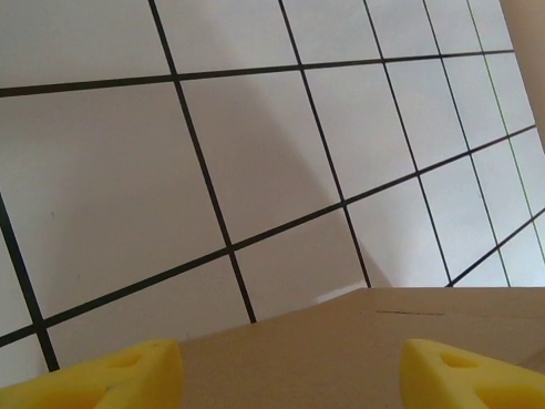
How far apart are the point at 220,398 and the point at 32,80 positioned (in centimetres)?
15.9

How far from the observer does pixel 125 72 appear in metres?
0.226

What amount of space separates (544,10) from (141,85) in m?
0.560

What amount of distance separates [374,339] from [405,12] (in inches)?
12.89

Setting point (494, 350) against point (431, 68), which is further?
point (431, 68)

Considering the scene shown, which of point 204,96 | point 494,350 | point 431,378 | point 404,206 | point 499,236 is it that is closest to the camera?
point 431,378

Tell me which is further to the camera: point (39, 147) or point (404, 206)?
point (404, 206)

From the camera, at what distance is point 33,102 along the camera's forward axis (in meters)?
0.197

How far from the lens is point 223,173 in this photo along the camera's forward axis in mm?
252

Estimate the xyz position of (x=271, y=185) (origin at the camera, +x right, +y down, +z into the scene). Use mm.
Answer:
(0, -12, 272)

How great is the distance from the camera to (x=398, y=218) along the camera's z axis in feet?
1.130

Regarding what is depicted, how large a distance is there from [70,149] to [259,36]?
0.146 m

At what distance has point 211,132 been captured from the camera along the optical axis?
25.2 centimetres

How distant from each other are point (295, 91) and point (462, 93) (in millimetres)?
236

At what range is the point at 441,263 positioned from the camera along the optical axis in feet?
1.217

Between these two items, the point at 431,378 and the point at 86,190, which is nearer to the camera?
the point at 431,378

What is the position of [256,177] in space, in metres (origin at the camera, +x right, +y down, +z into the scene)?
(-0.010, -0.016, 0.266)

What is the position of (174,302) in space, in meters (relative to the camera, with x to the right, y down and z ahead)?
(-0.049, 0.049, 0.222)

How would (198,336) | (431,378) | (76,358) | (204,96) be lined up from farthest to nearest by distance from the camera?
(204,96), (198,336), (76,358), (431,378)

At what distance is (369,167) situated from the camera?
1.093 ft

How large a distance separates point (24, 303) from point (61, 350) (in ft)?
0.084

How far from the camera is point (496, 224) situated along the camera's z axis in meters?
0.444

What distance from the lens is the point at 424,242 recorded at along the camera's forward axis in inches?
14.21
